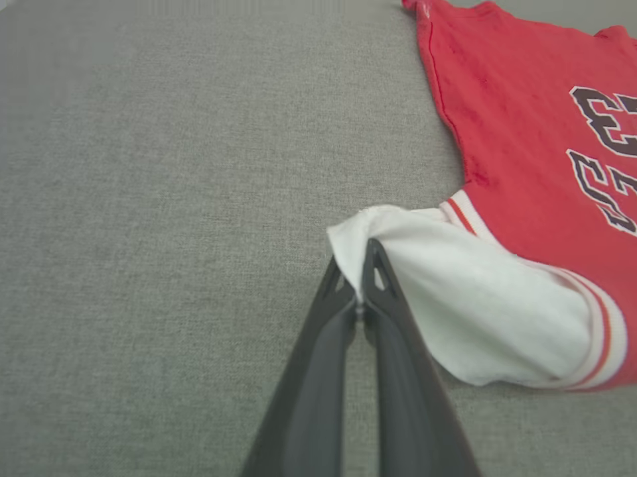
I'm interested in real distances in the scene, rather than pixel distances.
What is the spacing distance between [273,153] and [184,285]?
0.089 m

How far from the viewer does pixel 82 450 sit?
0.130 meters

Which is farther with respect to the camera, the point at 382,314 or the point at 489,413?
the point at 489,413

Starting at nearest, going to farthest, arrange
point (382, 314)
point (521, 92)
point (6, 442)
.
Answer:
point (382, 314)
point (6, 442)
point (521, 92)

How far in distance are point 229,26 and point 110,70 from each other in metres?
0.098

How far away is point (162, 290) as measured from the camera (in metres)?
0.156

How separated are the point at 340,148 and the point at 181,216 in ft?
0.324

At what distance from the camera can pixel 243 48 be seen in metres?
0.247

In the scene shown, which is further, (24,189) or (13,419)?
(24,189)

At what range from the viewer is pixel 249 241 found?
16.8 cm

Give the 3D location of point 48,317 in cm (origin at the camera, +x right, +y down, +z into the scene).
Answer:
(-11.8, 3.5, 14.9)

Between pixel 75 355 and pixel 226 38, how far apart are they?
236 mm

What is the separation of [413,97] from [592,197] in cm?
13.6

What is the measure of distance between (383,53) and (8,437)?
0.314 metres

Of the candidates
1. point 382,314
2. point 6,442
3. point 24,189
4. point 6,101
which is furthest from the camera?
point 6,101

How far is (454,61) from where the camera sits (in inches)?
9.66

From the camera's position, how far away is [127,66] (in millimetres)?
230

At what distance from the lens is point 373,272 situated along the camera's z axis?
3.38 inches

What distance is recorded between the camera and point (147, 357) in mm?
144

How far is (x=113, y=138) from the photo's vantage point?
196 millimetres

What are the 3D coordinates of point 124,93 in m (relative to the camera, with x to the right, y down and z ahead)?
(-0.127, -0.096, 0.216)

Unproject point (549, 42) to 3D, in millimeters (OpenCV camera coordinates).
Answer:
(228, -196, 288)

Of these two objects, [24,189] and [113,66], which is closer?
[24,189]
